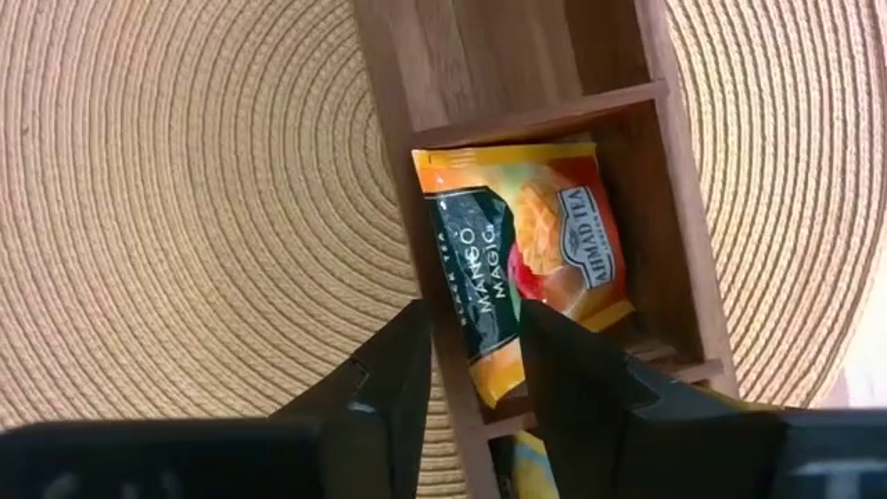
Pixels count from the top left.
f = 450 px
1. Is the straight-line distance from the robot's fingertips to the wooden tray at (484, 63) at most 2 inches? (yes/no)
no
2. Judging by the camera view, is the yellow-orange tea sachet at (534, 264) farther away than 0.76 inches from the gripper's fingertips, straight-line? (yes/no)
yes
